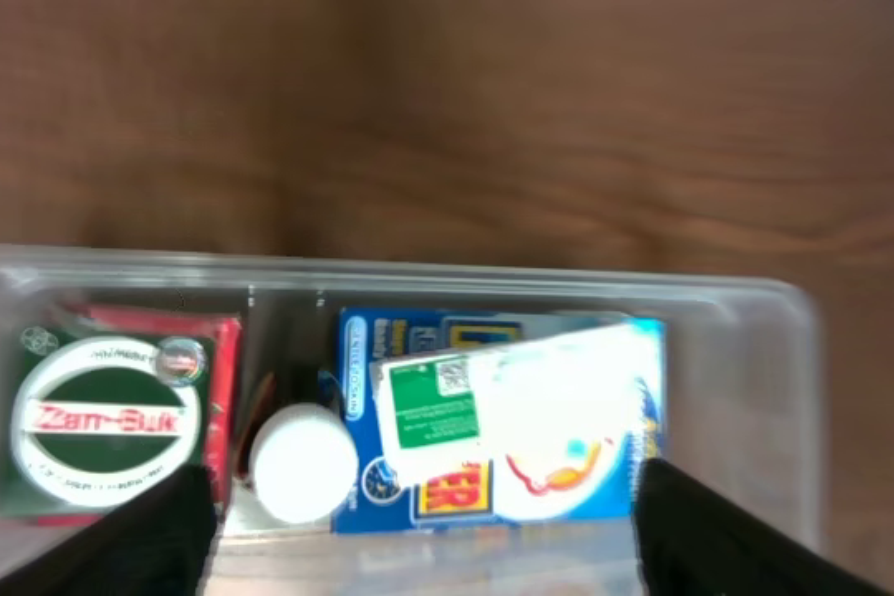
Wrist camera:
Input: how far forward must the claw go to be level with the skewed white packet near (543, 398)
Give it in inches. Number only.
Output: 4.7
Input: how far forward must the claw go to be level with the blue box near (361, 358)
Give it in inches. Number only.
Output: 5.3
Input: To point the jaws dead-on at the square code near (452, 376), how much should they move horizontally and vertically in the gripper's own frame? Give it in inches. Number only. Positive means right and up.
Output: 0.7, -2.1
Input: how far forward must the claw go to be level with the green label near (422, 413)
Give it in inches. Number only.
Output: 4.2
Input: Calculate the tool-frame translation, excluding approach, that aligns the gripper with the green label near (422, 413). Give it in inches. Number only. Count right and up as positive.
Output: 0.2, -2.6
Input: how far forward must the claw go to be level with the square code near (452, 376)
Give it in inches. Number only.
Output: 4.5
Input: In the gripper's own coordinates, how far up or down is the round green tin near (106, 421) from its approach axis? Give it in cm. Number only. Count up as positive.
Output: -4.5
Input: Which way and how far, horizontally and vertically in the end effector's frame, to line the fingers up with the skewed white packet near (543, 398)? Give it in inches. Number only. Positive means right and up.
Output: 2.2, -2.7
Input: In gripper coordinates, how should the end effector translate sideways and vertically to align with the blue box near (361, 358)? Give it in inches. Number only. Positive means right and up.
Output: -0.9, -2.3
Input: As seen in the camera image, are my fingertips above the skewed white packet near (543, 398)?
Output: no
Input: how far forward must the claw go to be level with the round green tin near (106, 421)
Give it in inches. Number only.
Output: 2.9
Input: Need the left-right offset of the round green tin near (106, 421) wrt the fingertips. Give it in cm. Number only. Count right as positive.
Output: -10.3
